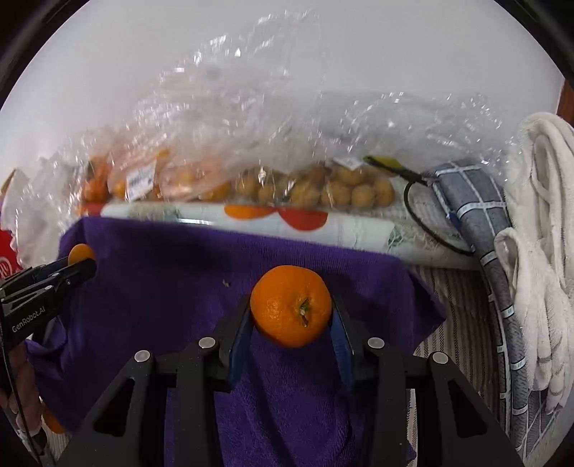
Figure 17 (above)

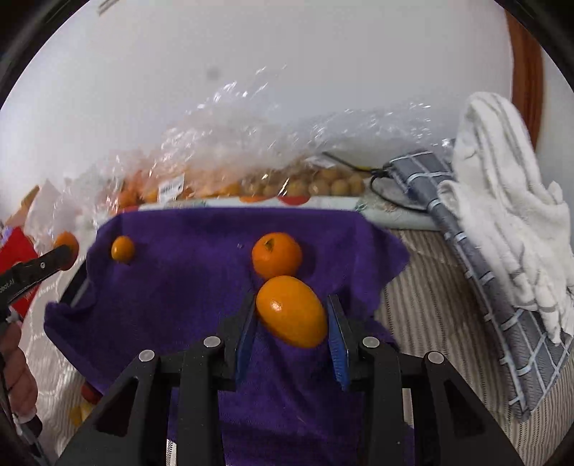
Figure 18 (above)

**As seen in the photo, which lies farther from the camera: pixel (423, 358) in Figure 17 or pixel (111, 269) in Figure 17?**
Pixel (111, 269) in Figure 17

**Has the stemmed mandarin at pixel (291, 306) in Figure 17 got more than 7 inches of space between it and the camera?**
No

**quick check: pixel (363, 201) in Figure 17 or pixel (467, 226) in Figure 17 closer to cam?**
Pixel (467, 226) in Figure 17

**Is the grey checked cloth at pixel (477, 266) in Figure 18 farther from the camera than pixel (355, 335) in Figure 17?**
Yes

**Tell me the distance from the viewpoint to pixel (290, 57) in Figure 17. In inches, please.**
5.1 inches

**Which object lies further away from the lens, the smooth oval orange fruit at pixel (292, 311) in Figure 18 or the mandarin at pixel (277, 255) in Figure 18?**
The mandarin

